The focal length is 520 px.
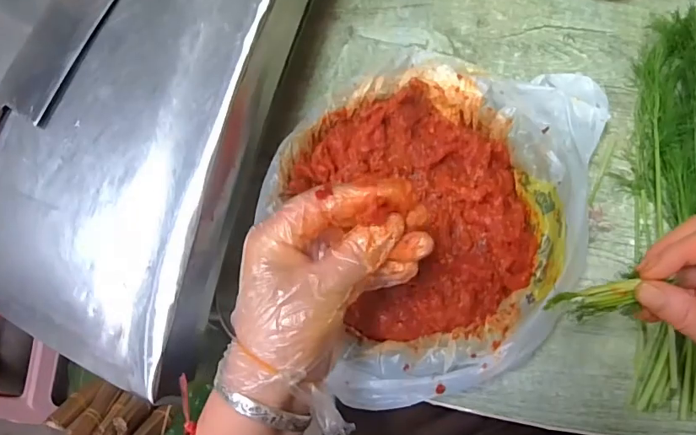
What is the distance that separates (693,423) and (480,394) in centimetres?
17.8

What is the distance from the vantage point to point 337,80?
47.3cm

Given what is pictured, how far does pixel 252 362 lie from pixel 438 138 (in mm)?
221

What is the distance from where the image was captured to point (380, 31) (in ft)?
1.552

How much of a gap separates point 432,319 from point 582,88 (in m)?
0.227

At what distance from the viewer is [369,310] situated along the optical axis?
1.165 feet

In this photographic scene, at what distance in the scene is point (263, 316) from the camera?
25.9 cm

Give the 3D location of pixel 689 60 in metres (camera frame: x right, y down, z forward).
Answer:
(0.284, -0.128, 0.352)

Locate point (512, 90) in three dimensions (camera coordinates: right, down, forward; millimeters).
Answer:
(132, -102, 396)

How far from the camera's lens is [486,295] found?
1.107ft

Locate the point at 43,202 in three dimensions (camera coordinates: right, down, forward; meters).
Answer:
(-0.259, -0.007, 0.386)

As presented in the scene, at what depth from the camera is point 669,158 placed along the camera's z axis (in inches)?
14.16

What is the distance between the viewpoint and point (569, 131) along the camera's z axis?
38.2cm

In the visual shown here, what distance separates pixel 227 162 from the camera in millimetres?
373

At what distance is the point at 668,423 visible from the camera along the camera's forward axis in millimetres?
328
